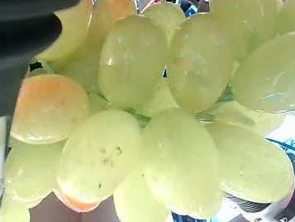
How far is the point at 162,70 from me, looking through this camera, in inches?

2.9 in

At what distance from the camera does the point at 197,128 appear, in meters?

0.069 m

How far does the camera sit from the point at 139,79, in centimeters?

7.0 cm

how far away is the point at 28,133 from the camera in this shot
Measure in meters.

0.068 m

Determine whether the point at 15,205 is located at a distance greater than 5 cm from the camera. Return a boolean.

True

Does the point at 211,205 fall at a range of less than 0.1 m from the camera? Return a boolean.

True

